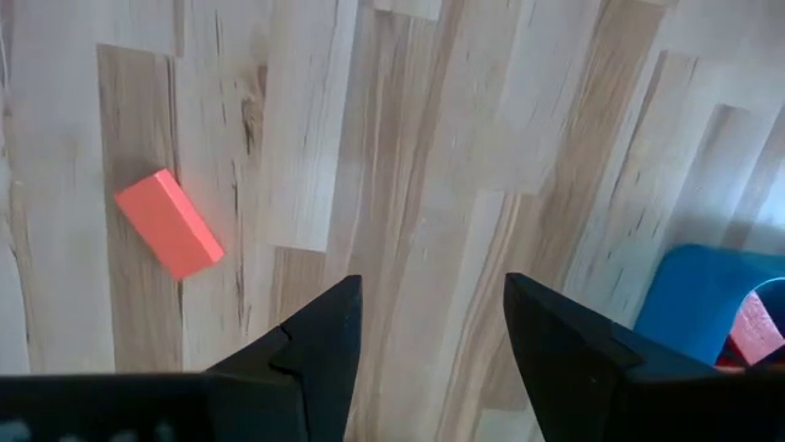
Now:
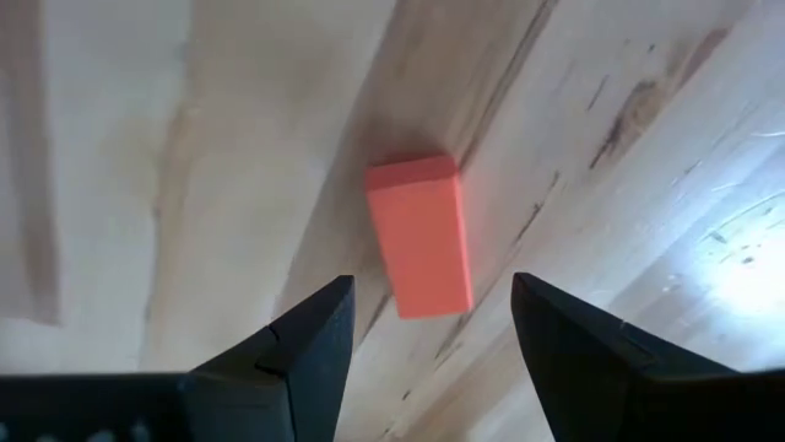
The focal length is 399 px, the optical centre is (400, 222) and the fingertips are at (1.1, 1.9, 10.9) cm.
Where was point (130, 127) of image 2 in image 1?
out of view
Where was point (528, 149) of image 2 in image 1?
[207, 152]
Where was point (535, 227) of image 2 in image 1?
[242, 200]
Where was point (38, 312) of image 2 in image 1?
out of view
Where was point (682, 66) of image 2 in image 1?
[257, 88]
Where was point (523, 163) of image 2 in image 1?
[209, 162]
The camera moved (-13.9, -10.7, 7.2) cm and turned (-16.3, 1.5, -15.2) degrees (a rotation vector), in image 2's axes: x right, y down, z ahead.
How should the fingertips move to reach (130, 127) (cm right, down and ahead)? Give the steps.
In image 1: out of view, so can't triangulate
Estimated depth ≈ 12.9 cm
Right of the camera = (x - centre x) × depth / focal length = (130 - 400) × 12.9 / 399 = -8.7 cm
Down from the camera = (y - centre y) × depth / focal length = (127 - 222) × 12.9 / 399 = -3.1 cm
From the fingertips = (right, down, depth) - fingertips = (-8.7, -3.1, 12.9) - (1.1, 1.9, 10.9) = (-9.8, -5.0, 2.0) cm
Between the fingers? no
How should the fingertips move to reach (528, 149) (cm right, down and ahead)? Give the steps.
In image 1: (207, 152)
Lens distortion: small
With the camera's turn undone = (207, 152) rotated by (16.3, -1.5, 15.2) degrees = (215, -34)
Shift in x = 215 - 528 = -313 px
Pixels from centre = 215 - 400 = -185 px
Depth = (focal length × move right - pixels from centre × move ahead) / shift = (399 × (-13.9) - (-185) × 7.2) / (-313) = (-5546.1 - (-1332)) / (-313) = -4214.1 / (-313) = 13.5 cm
Right of the camera = (x - centre x) × depth / focal length = (528 - 400) × 13.5 / 399 = 4.3 cm
Down from the camera = (y - centre y) × depth / focal length = (149 - 222) × 13.5 / 399 = -2.5 cm
From the fingertips = (right, down, depth) - fingertips = (4.3, -2.5, 13.5) - (1.1, 1.9, 10.9) = (3.2, -4.4, 2.6) cm
Between the fingers? no
